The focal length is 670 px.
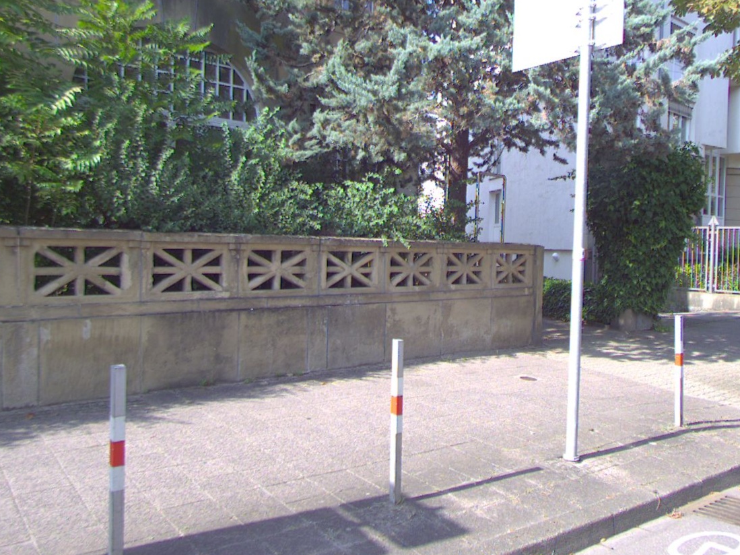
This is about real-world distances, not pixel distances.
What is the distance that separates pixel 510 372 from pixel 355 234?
2.48 metres

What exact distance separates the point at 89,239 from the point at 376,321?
3.15m

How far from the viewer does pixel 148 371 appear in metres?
5.93

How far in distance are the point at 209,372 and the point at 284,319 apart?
0.92 meters

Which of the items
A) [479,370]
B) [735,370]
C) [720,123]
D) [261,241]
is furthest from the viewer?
[720,123]

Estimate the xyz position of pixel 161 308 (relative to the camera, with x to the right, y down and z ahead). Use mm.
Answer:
(-1837, 265, 6030)

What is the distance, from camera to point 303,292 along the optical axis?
694 centimetres

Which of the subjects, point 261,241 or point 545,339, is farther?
point 545,339

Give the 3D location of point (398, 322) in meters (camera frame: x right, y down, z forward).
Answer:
(0.33, 0.50, 7.75)

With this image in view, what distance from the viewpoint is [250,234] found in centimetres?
651

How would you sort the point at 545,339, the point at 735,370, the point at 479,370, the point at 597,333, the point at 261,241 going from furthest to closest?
the point at 597,333 > the point at 545,339 > the point at 735,370 > the point at 479,370 > the point at 261,241

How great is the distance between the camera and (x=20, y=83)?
5705 mm

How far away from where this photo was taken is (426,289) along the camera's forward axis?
8037 mm

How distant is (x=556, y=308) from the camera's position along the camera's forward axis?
43.2 feet

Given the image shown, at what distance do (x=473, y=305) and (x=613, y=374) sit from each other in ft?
6.26

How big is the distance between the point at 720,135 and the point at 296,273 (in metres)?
24.3

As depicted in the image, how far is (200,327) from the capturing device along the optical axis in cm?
622

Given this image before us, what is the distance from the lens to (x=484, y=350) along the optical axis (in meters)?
8.59

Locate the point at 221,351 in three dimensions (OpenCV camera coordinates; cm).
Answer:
(-139, 67, 636)

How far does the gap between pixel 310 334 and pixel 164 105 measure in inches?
111

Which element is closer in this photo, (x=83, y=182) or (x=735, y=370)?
(x=83, y=182)

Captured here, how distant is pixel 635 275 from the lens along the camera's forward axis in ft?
35.5

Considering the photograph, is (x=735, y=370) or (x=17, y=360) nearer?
(x=17, y=360)
